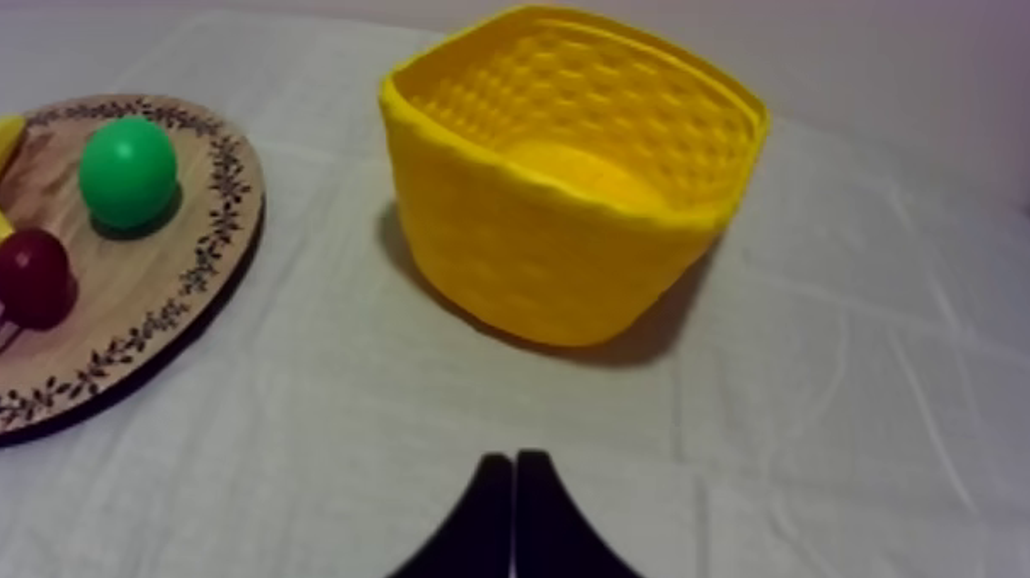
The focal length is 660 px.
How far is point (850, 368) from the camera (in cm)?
38.6
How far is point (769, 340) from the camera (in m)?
0.387
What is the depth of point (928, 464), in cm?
34.4
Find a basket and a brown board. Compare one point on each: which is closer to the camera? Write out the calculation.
Basket: pixel (575, 136), depth: about 46.5 cm
Brown board: pixel (36, 378), depth: about 25.1 cm
Comparison: 25.1 < 46.5
Closer to the camera: brown board
